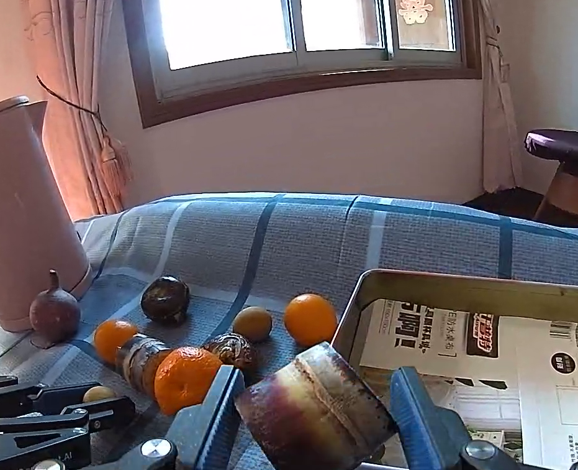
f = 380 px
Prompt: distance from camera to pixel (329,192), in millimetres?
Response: 1542 millimetres

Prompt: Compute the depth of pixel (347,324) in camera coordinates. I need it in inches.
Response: 8.8 inches

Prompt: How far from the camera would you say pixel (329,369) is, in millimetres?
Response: 97 millimetres

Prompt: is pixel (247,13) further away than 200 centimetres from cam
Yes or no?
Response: no

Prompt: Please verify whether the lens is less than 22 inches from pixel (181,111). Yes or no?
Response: no

